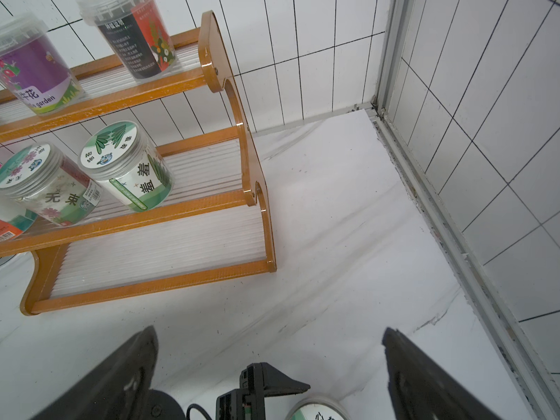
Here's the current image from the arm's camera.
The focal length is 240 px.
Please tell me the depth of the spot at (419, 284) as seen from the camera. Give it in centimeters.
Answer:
37.1 centimeters
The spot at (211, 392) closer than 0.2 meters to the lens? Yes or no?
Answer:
No
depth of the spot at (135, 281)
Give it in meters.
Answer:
0.447 meters
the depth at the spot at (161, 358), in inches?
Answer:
14.6 inches
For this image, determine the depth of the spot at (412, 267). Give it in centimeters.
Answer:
38.5 centimeters
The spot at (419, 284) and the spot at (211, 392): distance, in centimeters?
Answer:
34.5 centimeters
